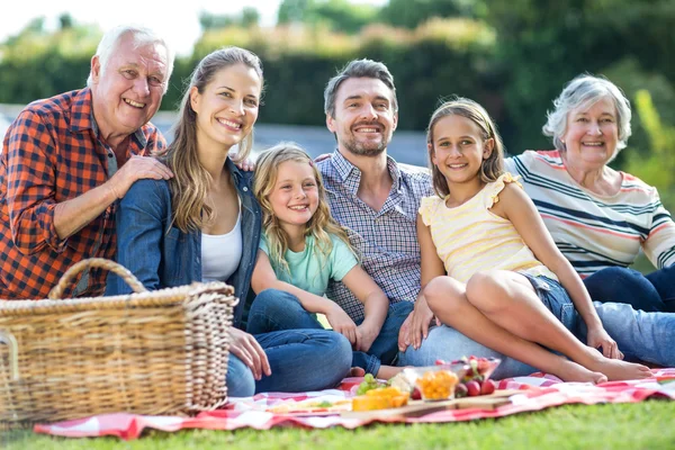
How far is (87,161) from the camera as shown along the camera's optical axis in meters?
4.37

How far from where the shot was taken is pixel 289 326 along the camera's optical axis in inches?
168

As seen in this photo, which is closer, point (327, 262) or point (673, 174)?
point (327, 262)

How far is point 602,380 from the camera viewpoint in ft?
12.7

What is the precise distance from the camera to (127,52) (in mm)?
4434

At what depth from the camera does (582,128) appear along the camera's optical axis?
16.9 ft

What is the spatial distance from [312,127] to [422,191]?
44.3 feet

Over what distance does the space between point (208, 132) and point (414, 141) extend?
1164 centimetres

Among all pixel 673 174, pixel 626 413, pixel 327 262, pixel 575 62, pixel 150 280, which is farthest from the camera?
pixel 575 62

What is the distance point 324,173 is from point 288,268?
2.37 ft

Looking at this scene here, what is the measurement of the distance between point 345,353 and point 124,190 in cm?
121

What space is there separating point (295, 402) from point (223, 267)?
2.83 feet

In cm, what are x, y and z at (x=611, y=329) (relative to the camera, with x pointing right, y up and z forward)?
(133, -50, 455)

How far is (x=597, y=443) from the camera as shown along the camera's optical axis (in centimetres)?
288

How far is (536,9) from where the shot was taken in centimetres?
1928

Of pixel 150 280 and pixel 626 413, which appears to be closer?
pixel 626 413

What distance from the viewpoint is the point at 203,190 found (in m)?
4.27

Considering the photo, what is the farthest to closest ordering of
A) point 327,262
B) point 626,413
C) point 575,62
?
point 575,62, point 327,262, point 626,413

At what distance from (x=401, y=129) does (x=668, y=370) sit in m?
14.8

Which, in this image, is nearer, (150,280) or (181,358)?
(181,358)

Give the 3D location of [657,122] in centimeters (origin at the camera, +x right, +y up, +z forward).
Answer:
(471, 151, 1382)

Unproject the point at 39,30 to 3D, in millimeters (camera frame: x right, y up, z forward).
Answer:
(-9975, 6505, 31484)

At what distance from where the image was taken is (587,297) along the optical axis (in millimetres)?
4410
